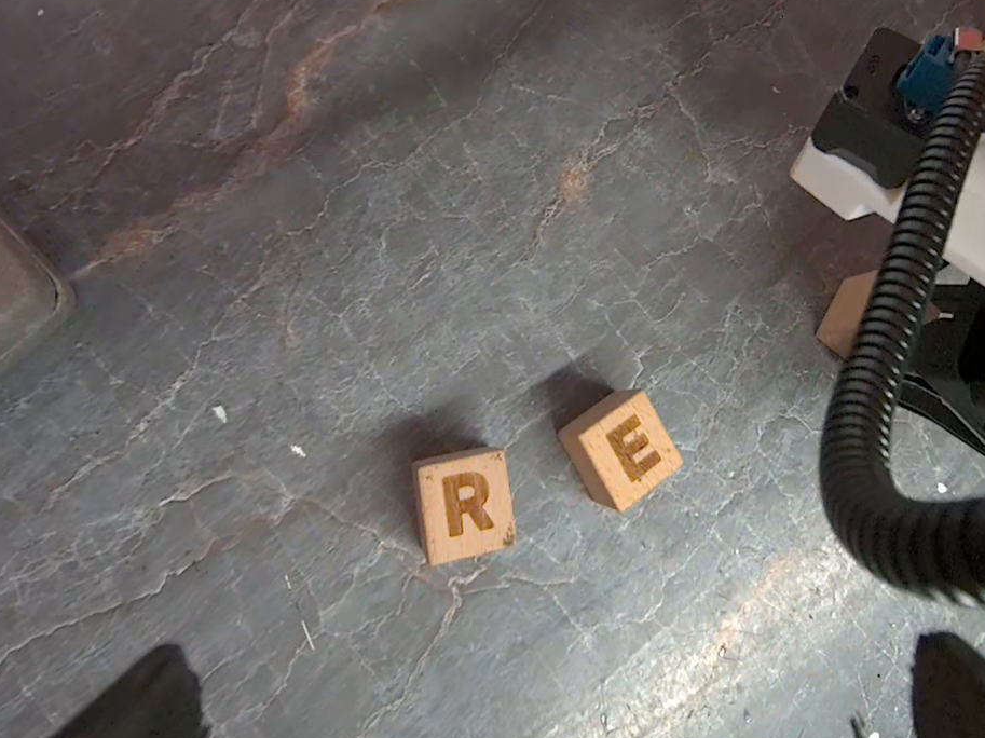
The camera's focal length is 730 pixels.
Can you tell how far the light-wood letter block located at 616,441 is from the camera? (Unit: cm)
25.6 centimetres
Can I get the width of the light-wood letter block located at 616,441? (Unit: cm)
3.4 centimetres
